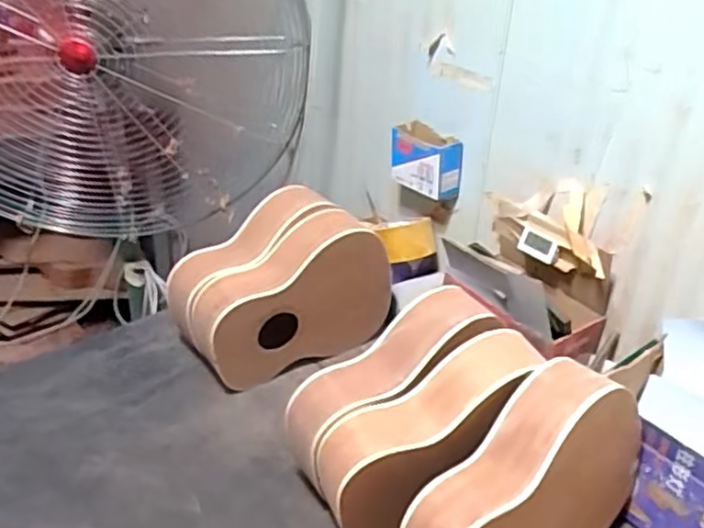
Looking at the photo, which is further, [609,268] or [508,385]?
[609,268]

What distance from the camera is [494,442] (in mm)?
608

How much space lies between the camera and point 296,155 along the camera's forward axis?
50.64 inches

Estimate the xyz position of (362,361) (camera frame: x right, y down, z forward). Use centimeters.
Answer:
(1.4, 10.4, 71.2)

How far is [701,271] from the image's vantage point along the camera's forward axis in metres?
0.733

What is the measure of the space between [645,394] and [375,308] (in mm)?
365

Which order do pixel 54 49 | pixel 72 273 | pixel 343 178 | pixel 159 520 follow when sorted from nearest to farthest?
pixel 159 520
pixel 54 49
pixel 343 178
pixel 72 273

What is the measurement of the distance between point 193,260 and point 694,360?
64.3 cm

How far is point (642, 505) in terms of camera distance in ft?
2.292

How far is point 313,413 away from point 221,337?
179mm

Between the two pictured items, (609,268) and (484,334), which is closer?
(484,334)

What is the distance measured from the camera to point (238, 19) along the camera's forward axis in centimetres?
115.5

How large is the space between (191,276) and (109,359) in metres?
0.180

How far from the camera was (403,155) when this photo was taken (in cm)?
99.2

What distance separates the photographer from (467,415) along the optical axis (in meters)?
0.641

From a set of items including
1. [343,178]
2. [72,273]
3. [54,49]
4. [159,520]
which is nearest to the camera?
[159,520]

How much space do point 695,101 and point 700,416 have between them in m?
0.367

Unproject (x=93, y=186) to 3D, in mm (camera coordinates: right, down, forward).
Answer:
(-495, -152, 1333)

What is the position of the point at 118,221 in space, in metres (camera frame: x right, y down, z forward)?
(-0.452, -0.085, 1.350)

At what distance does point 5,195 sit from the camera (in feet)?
4.386

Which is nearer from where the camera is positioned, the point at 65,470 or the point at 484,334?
the point at 484,334

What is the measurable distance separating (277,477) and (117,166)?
778mm

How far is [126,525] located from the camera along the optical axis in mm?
719
